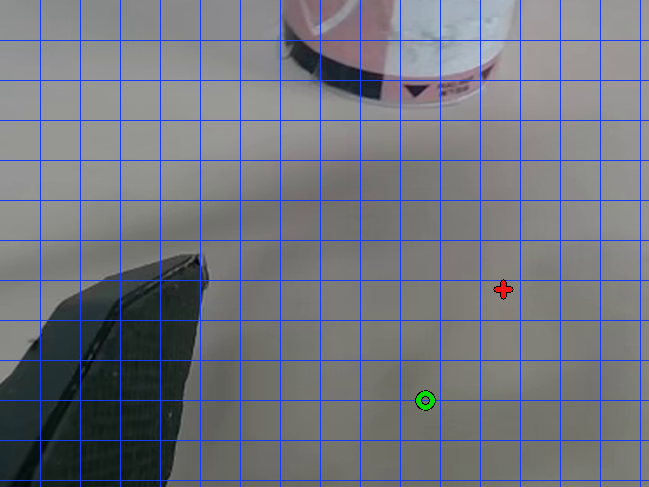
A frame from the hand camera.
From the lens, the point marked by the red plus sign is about 13.5 cm away.
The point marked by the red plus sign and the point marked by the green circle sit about 3.0 cm from each other.
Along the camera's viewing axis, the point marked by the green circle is 11.9 cm out.
